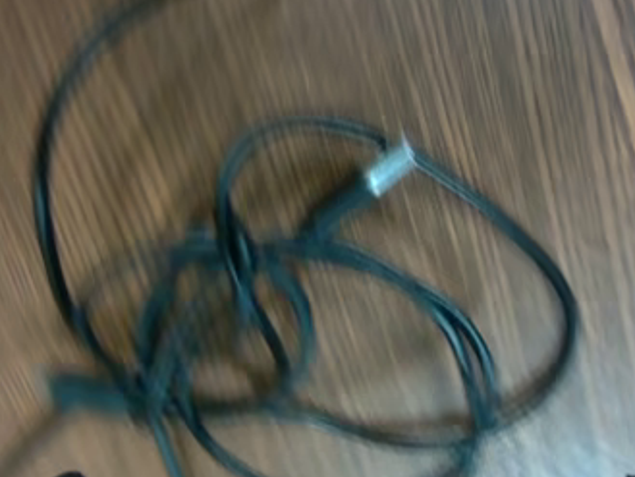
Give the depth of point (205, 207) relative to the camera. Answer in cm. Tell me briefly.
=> Roughly 18.3 cm from the viewpoint.
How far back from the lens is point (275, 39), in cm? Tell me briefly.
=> Depth: 17.1 cm.
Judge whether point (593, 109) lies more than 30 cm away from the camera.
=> no
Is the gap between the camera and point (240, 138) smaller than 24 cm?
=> yes
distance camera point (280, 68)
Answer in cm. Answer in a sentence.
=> The camera is 17.2 cm from point (280, 68).
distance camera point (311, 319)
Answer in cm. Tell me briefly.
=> Roughly 18.0 cm.
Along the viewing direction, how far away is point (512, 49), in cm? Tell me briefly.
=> Around 15.7 cm.
